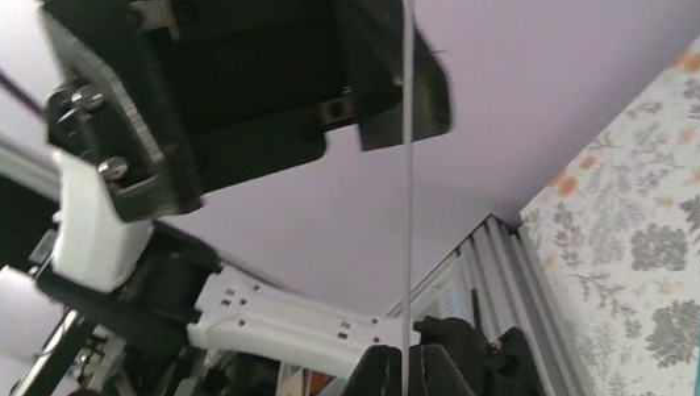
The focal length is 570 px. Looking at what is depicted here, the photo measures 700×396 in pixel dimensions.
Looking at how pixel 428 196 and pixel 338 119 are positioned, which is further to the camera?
pixel 428 196

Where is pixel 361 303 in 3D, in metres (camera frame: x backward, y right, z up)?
(-0.901, 0.020, -0.165)

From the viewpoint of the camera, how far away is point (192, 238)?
526mm

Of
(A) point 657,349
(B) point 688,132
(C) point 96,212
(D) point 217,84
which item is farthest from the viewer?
(B) point 688,132

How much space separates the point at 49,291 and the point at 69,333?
0.48m

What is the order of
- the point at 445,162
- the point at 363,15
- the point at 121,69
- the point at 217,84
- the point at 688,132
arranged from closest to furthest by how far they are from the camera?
1. the point at 121,69
2. the point at 363,15
3. the point at 217,84
4. the point at 688,132
5. the point at 445,162

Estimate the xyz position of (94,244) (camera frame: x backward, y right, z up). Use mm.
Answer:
(-423, -182, -32)

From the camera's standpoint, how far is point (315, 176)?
2.539 ft

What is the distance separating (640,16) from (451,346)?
458mm

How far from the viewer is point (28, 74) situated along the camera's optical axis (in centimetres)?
70.6

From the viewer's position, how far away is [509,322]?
649mm

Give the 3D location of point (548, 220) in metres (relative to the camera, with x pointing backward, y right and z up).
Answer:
(-0.687, 0.248, -0.028)

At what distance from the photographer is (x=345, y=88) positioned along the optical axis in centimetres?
19.9

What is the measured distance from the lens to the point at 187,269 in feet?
1.67

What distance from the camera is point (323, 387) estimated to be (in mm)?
951

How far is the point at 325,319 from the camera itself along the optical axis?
0.50m

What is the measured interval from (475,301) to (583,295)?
0.581ft

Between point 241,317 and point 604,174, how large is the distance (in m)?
0.43

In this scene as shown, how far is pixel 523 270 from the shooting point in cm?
68.2

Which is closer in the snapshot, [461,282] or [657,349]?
[657,349]

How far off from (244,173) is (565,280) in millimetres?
508

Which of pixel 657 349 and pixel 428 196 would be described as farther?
pixel 428 196

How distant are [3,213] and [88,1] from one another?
817mm
